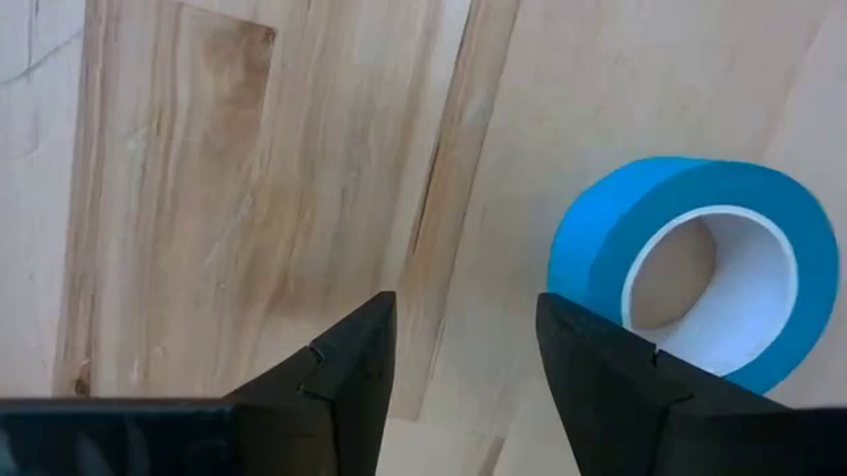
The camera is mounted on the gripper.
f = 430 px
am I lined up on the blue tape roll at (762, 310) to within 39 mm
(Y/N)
N
